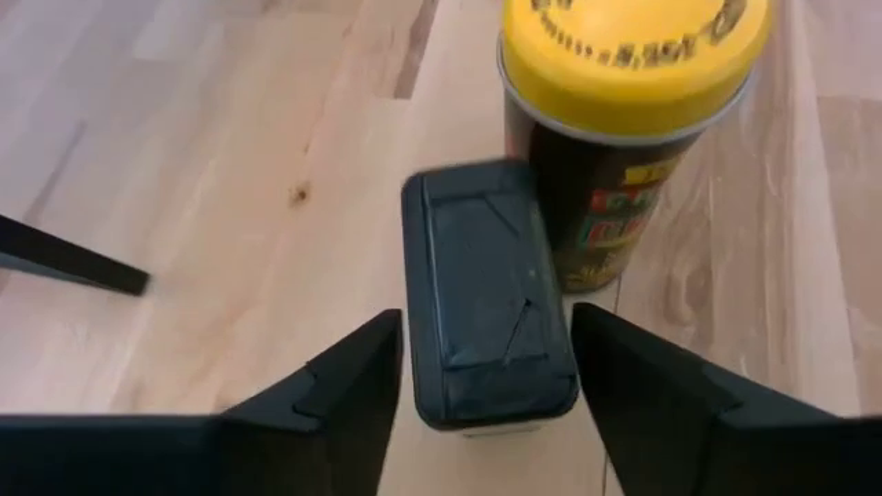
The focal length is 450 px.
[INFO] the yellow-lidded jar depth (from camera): 3.2 in
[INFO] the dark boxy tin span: 2.2 in
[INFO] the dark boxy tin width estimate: 1.3 in
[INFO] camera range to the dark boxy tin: 3.6 in
